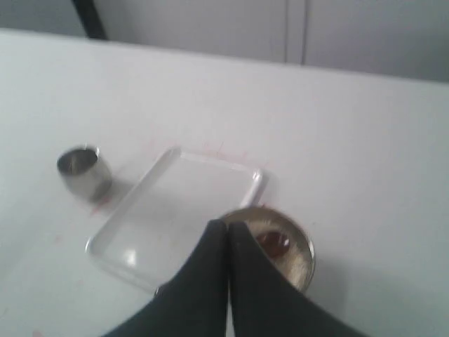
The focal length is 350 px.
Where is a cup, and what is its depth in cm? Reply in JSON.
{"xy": [85, 170], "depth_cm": 55.4}
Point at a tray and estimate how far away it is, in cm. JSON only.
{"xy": [172, 214], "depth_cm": 56.1}
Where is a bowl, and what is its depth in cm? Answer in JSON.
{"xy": [303, 247], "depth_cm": 44.4}
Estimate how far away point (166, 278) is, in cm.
48.1
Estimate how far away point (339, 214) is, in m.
0.535
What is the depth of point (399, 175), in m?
0.583
